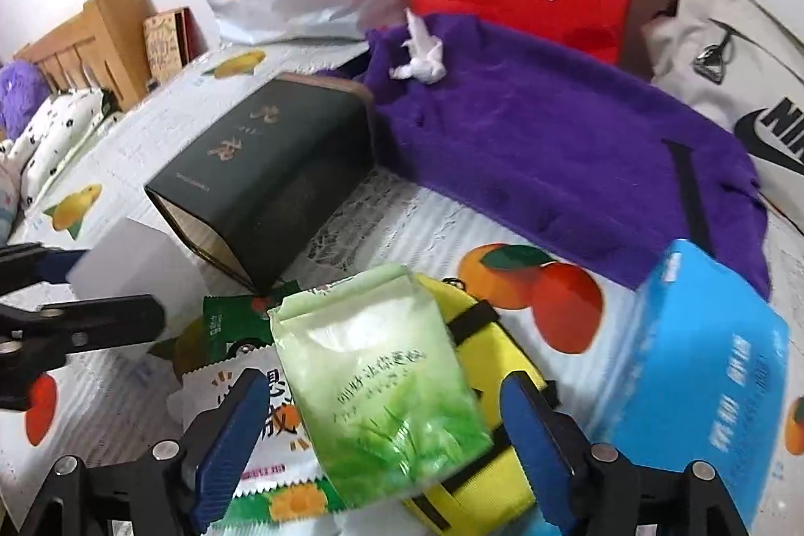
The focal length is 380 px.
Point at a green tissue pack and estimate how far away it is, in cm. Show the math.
Location: (385, 402)
Endpoints: (302, 415), (454, 352)
Apparent span = sqrt((454 - 302)^2 + (415 - 352)^2) = 165 px
Physical span ≈ 5.5 cm
Distance from the camera = focal length * physical span / apparent span = 380 * 5.5 / 165 = 12.7 cm
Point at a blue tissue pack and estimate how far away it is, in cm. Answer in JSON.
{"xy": [694, 386], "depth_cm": 9.7}
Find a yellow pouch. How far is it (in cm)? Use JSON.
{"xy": [487, 493], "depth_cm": 11.9}
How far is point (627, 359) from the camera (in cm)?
13.1
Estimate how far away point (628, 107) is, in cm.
26.3
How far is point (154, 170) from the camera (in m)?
0.28
